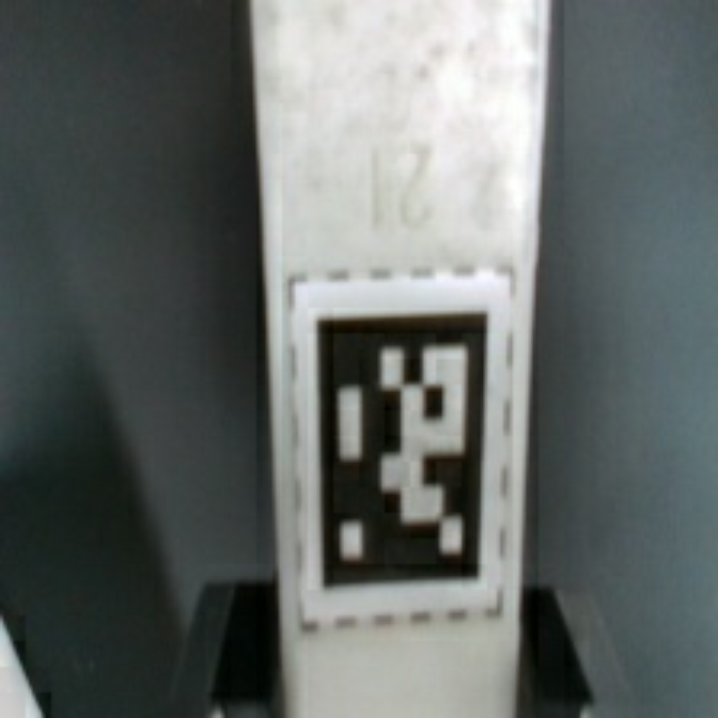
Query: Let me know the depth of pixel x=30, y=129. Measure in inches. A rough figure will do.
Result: 3 inches
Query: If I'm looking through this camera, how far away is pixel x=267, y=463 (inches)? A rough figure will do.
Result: 4 inches
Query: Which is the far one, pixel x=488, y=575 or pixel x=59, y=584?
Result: pixel x=59, y=584
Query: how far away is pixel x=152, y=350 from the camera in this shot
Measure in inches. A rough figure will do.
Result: 4 inches
